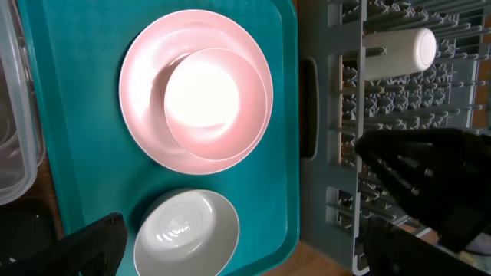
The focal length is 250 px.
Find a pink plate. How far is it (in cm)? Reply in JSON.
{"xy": [189, 31], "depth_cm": 28.0}
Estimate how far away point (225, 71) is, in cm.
30.1
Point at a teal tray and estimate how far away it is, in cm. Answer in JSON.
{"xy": [80, 31], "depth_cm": 23.7}
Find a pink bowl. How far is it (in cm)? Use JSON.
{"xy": [215, 106], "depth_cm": 31.1}
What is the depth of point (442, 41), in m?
0.56
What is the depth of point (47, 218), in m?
0.24
